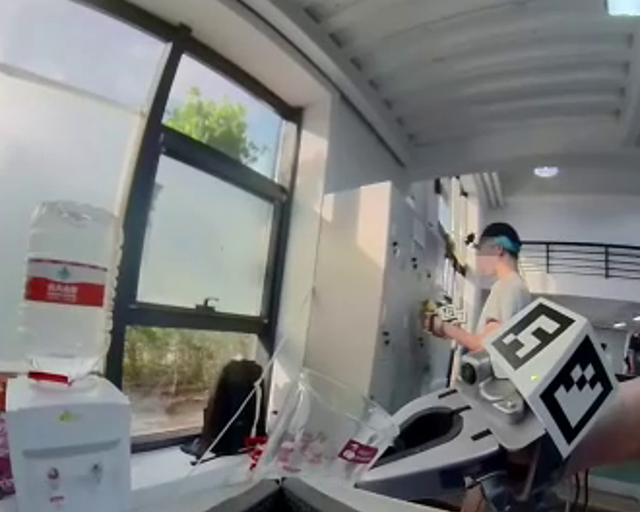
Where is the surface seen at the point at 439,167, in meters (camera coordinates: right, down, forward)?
(1.168, -0.891, 2.870)

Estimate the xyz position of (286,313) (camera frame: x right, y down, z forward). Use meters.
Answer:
(-0.203, 0.343, 1.732)

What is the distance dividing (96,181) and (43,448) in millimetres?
1121

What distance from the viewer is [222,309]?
154.9cm

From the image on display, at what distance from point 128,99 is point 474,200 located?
24.509 feet

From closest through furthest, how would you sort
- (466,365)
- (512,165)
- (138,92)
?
1. (466,365)
2. (138,92)
3. (512,165)

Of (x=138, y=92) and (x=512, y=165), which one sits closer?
(x=138, y=92)

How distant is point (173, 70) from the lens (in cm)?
135.4

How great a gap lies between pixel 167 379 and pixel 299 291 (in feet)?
2.96

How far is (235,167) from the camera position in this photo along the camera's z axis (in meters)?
1.65

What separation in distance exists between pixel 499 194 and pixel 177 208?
7539 millimetres

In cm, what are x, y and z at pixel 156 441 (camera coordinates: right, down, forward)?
(-79.2, 87.6, 108.0)

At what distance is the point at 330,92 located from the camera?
202.0 centimetres

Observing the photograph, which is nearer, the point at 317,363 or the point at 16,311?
the point at 16,311

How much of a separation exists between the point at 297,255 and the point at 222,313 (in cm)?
58.0

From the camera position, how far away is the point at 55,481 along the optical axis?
0.38m

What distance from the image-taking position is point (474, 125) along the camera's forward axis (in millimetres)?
2563

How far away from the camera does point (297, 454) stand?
0.441ft

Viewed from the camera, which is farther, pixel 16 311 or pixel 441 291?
pixel 441 291

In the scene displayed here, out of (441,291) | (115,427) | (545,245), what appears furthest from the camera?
(545,245)

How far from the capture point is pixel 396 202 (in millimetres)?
1599

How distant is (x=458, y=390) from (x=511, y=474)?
0.261 ft

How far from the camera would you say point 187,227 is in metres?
1.41
